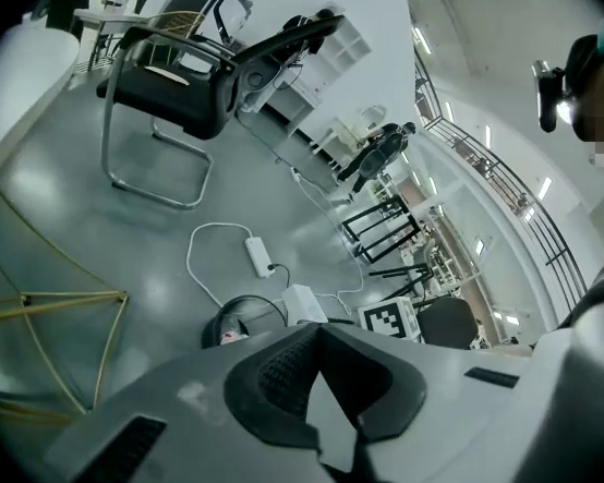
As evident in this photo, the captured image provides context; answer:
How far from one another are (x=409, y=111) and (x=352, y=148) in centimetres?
159.7

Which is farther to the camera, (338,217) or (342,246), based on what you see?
(338,217)

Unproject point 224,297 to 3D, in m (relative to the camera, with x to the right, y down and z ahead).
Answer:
(-0.337, 0.237, 0.662)

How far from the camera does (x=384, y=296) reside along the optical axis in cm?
182.4

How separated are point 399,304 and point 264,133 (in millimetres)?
2229

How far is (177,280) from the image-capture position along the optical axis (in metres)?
0.561

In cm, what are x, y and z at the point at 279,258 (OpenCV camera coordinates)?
(-13.7, 10.6, 100.4)

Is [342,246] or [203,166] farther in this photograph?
[342,246]

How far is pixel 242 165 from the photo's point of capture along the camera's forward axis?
122.4 cm

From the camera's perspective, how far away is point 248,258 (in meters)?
0.848

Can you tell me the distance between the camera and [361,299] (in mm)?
1413

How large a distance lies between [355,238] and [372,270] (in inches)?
18.27

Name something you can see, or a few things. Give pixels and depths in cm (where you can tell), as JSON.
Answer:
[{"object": "black chair", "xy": [182, 64]}, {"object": "bin", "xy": [238, 322], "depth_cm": 63.2}, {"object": "carton", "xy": [303, 304]}]

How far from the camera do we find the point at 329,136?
2593 mm

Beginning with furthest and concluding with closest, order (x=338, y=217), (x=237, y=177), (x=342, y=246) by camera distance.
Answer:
(x=338, y=217) > (x=342, y=246) > (x=237, y=177)

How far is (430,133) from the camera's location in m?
3.754

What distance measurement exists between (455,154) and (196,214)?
5.572 m

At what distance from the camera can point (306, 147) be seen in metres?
2.760
